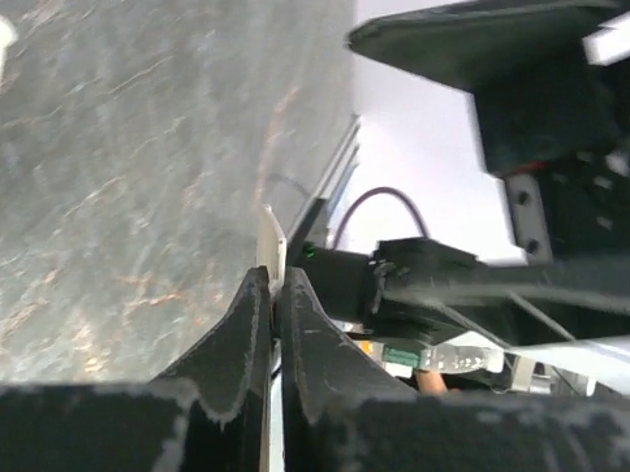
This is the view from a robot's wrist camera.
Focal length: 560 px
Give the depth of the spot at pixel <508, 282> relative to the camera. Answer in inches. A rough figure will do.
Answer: 7 inches.
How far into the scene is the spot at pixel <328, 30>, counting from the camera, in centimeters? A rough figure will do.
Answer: 52 centimeters.
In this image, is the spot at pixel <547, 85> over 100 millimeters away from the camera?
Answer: Yes.
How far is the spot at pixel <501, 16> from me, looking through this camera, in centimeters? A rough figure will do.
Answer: 19 centimeters.
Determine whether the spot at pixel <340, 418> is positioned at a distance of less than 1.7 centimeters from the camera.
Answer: No.
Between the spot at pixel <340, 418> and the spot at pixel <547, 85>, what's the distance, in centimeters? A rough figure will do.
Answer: 22 centimeters.
